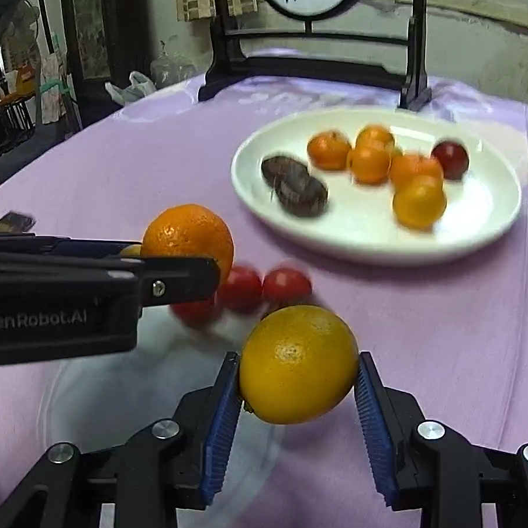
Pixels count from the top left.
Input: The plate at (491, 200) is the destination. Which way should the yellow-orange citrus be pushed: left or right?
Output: right
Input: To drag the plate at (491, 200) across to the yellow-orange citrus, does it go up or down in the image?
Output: down
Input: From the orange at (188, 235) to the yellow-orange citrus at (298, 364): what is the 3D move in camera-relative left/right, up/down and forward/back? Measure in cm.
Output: right: 4.8 centimetres, down: 4.2 centimetres and back: 4.8 centimetres
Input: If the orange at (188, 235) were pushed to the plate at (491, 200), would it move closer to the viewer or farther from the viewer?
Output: farther
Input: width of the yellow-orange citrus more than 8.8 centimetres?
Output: no
